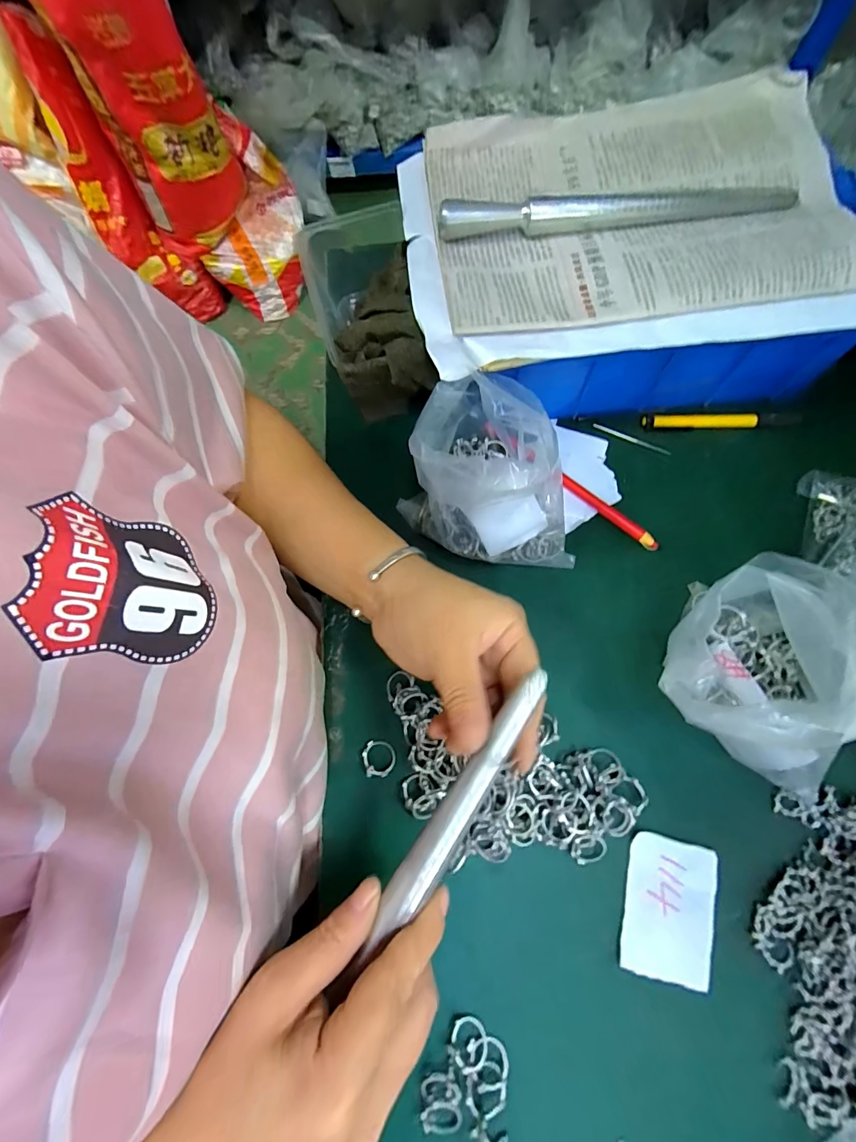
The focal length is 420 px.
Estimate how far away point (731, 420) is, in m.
0.346
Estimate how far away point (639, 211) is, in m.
0.278
